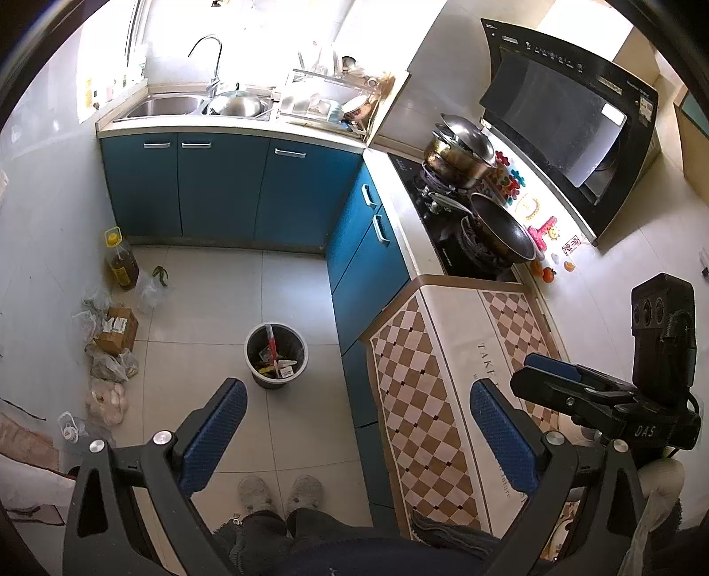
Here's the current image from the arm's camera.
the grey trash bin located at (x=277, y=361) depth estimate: 38.2 inches
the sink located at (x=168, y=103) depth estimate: 32.7 inches
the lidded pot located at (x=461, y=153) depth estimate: 33.2 inches
